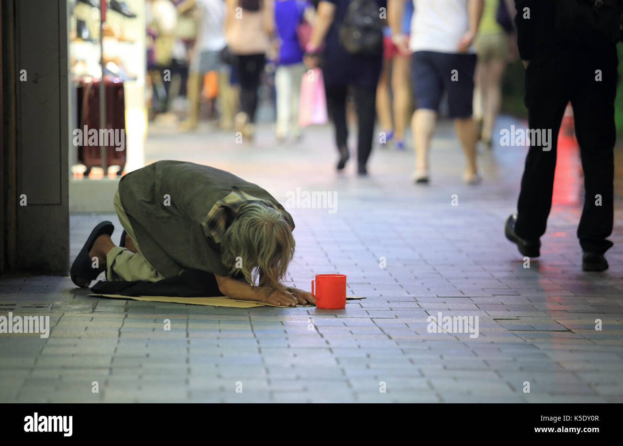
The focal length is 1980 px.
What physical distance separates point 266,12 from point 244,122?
151 cm

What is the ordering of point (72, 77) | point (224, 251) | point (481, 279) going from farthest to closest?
1. point (72, 77)
2. point (481, 279)
3. point (224, 251)

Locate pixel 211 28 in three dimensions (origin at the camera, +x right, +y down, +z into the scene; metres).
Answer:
(-1.53, -2.99, 30.30)

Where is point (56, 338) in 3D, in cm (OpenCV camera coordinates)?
(-106, 48, 826)

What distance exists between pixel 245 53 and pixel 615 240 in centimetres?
1303

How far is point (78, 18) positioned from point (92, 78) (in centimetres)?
96

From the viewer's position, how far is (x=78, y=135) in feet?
52.3

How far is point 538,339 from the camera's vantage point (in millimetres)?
8578

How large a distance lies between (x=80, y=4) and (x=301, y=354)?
9.80m

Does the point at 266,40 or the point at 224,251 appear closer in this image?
the point at 224,251

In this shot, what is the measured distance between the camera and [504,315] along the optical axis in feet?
31.0

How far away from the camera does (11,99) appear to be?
35.8 feet

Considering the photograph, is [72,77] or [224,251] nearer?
[224,251]

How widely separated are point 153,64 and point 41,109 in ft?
77.8

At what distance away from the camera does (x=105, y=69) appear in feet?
53.6

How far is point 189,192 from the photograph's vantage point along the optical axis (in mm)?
9383

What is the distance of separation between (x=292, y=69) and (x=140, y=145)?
32.6 ft

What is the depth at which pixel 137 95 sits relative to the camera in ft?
60.6

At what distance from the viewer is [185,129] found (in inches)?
1209

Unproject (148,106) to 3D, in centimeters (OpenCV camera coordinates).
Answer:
(-279, -199, 3381)

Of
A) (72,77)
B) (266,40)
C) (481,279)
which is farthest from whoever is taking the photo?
(266,40)

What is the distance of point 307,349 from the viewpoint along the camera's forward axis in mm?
8031

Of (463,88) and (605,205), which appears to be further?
(463,88)
